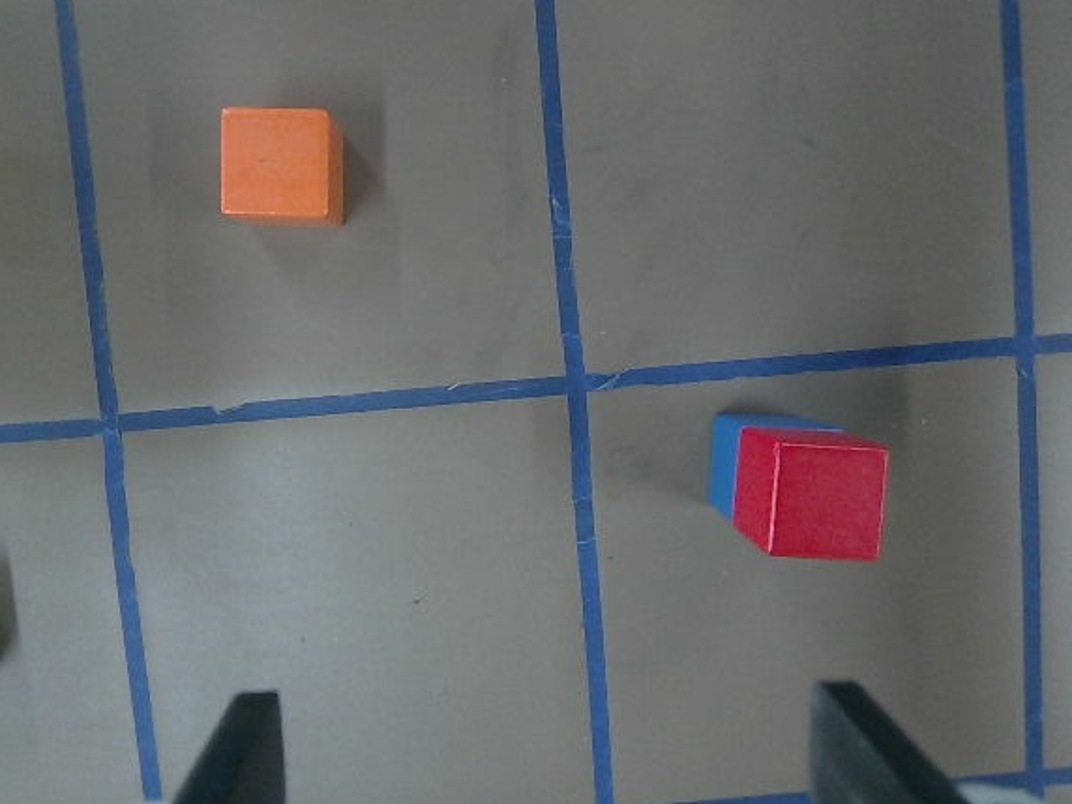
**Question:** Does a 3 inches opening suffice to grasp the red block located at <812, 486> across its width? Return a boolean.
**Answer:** True

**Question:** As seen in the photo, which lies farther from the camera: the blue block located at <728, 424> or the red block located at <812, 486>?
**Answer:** The blue block.

